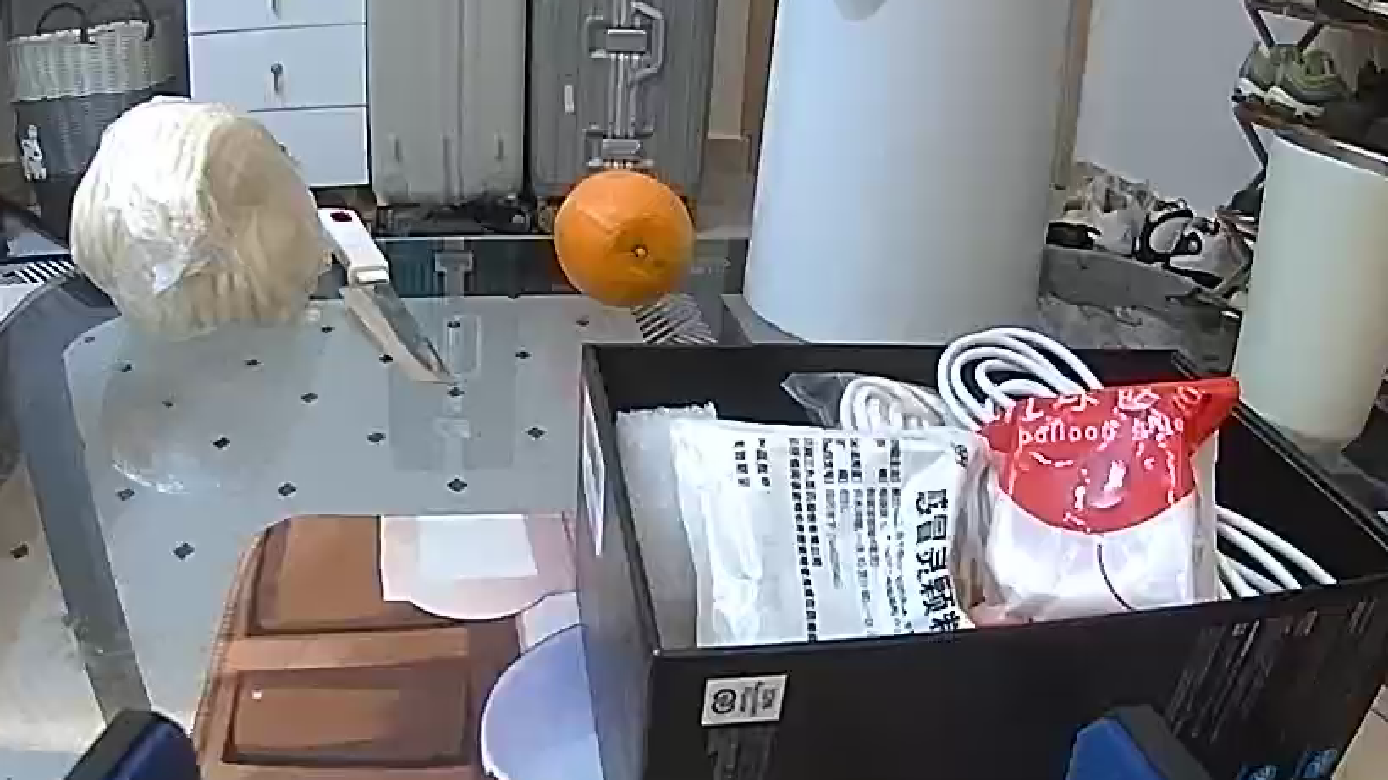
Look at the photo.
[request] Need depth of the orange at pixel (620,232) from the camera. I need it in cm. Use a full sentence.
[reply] The estimated depth of the orange at pixel (620,232) from the camera is 44.9 cm.
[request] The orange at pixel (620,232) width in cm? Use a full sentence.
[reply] The true width of the orange at pixel (620,232) is 6.3 cm.
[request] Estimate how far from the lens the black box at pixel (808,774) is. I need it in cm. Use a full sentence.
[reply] Seen from the camera, the black box at pixel (808,774) lies at a depth of 16.7 cm.
